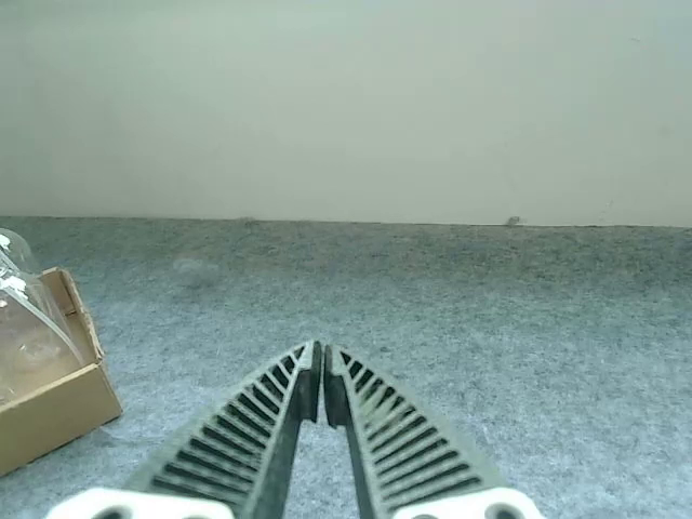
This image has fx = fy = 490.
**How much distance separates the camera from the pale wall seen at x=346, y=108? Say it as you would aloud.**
forty-four centimetres

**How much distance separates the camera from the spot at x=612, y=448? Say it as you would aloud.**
twenty-four centimetres

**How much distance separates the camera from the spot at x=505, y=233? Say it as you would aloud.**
forty-four centimetres

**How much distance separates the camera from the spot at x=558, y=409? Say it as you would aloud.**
twenty-seven centimetres

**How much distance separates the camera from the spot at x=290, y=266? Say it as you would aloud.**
forty-three centimetres

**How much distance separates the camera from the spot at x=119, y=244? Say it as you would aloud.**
fifty centimetres

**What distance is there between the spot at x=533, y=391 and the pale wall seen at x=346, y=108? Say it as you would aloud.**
twenty-nine centimetres

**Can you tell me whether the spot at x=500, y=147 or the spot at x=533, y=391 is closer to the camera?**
the spot at x=533, y=391

